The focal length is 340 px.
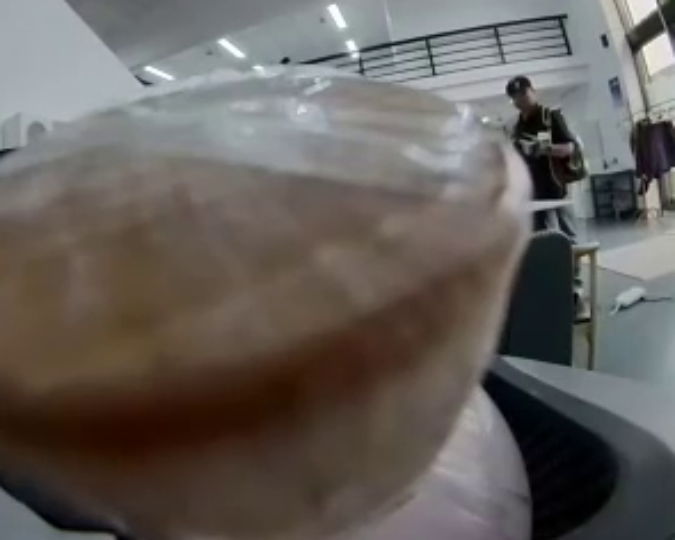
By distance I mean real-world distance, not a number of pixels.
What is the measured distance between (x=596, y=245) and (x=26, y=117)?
310.9cm

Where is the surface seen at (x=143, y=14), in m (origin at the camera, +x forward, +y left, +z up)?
(3.991, 3.125, 3.839)

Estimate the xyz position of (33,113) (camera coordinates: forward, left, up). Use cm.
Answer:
(177.2, 216.4, 97.5)

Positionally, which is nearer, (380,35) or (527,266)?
(527,266)

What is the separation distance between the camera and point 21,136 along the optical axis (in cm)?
164.2

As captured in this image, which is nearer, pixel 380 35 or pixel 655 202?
pixel 655 202

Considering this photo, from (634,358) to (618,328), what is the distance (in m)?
0.315

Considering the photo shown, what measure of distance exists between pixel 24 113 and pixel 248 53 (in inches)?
150.49

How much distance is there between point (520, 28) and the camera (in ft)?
12.572

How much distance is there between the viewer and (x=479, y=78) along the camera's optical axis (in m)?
4.119

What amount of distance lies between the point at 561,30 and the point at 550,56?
0.481 meters

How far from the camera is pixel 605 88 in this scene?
11.263 feet

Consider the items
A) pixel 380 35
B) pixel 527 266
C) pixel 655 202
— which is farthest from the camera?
pixel 380 35

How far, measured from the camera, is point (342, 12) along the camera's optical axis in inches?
165.91

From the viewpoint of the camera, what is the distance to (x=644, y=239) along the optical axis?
2.757m

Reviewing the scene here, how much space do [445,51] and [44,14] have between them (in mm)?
4783

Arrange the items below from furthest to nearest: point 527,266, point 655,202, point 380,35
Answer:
point 380,35 → point 655,202 → point 527,266

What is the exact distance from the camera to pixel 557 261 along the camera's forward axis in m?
0.623

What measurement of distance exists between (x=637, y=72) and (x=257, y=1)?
5285mm

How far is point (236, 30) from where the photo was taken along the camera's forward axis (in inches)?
160.75

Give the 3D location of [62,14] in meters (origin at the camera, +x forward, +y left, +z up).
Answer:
(1.853, 2.304, 1.948)

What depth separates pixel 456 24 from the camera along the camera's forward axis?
4000mm
